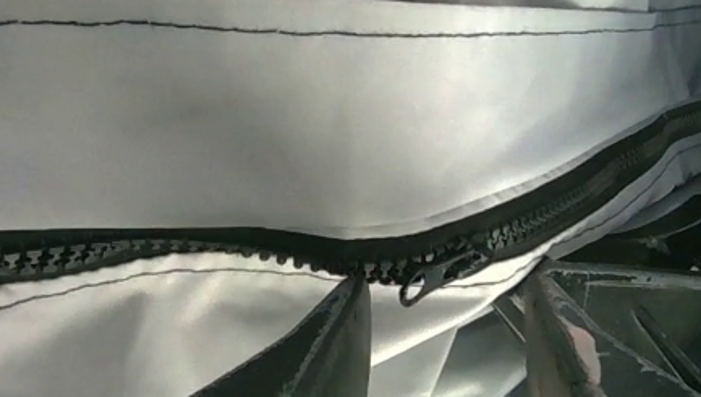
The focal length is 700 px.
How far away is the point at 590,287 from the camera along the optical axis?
186 millimetres

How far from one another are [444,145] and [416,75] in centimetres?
1.9

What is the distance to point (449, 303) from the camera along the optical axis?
0.17 meters

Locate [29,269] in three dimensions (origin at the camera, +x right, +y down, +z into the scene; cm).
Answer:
(-5.6, 1.3, 13.3)

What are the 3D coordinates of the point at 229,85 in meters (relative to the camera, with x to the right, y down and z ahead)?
(-0.018, -0.017, 0.108)

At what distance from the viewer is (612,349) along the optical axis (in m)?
0.10

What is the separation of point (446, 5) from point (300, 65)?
0.03 metres

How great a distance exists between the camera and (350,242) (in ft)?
0.47

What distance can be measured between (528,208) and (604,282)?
0.03 metres

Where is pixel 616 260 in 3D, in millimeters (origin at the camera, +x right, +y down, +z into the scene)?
(87, 20, 219)

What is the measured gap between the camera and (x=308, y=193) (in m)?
0.13

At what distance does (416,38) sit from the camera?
0.411 ft

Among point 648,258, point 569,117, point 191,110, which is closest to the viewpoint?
point 191,110

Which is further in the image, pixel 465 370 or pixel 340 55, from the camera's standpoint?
pixel 465 370

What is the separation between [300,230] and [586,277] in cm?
9.0

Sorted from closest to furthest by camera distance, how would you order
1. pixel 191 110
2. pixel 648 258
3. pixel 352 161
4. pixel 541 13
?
pixel 191 110 → pixel 352 161 → pixel 541 13 → pixel 648 258

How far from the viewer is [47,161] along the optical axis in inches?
4.15

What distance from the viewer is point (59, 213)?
11.2 centimetres

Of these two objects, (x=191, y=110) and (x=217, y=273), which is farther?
(x=217, y=273)

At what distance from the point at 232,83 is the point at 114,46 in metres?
0.02

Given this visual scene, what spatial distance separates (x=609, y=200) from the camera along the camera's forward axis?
0.22 meters

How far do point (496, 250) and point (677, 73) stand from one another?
0.588ft
